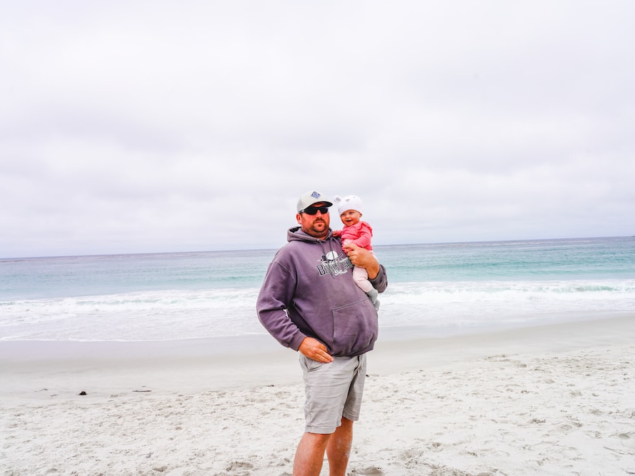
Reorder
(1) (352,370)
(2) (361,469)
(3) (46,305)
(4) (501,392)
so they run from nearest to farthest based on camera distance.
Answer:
(1) (352,370) → (2) (361,469) → (4) (501,392) → (3) (46,305)

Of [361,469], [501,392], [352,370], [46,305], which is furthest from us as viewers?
[46,305]

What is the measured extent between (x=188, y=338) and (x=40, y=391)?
388 cm

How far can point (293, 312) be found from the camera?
2700 mm

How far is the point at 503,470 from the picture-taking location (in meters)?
3.12

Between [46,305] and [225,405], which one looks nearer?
[225,405]

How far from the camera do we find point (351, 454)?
11.9ft

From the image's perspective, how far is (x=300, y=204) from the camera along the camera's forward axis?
2.78 meters

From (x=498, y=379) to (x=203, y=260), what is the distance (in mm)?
61976

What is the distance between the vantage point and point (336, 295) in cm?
262

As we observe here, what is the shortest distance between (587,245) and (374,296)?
7196 centimetres

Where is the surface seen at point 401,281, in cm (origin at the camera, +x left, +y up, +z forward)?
(-494, -256, 2368)

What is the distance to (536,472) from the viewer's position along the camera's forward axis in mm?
3056

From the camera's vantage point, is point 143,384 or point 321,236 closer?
point 321,236

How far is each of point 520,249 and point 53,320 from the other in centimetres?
5772

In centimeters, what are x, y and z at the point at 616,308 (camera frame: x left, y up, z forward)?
(-875, -208, 1162)

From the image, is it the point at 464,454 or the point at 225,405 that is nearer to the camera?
the point at 464,454

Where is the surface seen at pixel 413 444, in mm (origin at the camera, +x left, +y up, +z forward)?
(-881, -1904, 3715)

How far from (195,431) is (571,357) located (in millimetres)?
5819

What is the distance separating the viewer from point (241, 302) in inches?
651

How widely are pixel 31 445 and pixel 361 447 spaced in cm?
330

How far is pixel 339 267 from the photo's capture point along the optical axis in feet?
8.98

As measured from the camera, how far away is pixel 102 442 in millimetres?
4214
